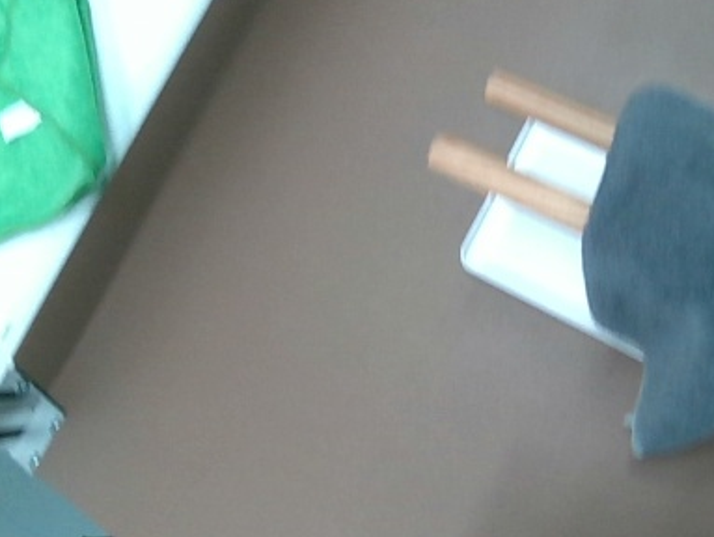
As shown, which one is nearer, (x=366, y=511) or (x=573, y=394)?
(x=573, y=394)

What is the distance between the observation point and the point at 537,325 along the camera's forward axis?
0.40m

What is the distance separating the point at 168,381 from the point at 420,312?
0.581 feet

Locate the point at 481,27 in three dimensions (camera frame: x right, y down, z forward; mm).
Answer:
(76, -147, 441)

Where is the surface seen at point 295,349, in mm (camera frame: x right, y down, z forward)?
(-38, 51, 453)

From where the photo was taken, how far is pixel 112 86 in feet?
1.75

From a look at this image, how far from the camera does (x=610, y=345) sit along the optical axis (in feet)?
1.28

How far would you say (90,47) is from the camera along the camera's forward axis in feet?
1.78

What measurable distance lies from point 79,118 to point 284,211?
0.17m

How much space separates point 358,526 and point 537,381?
136 mm

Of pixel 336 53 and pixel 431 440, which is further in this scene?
pixel 336 53

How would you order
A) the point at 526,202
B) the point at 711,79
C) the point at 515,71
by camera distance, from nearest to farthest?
the point at 526,202 < the point at 711,79 < the point at 515,71

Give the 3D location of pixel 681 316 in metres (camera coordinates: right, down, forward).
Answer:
(0.126, 0.019, 0.277)

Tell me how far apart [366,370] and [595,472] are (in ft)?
0.47

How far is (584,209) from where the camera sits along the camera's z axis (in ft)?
0.92

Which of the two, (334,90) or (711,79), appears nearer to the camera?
(711,79)

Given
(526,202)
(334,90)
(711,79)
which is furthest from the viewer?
(334,90)

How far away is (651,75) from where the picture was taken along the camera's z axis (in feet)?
1.32

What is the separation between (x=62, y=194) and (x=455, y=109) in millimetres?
288

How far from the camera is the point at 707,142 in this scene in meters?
0.27

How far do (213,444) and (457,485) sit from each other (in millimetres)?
160

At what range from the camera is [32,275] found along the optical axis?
53.3 cm

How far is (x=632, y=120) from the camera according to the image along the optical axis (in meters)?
0.29
